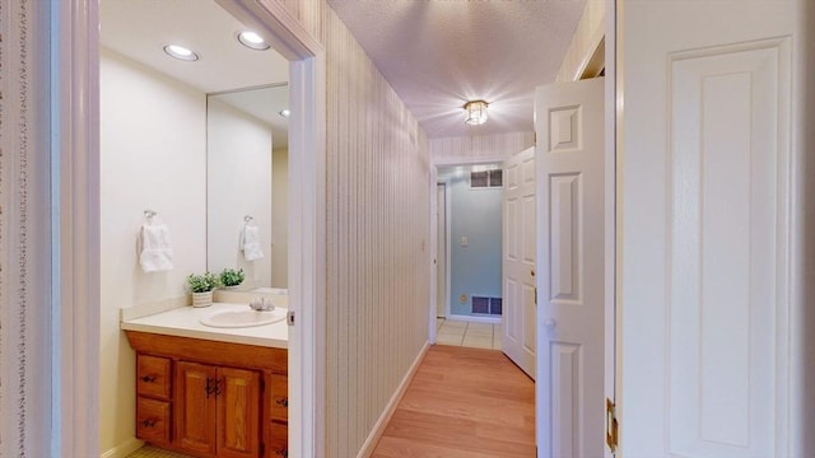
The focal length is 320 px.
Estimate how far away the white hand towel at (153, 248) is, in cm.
193.2
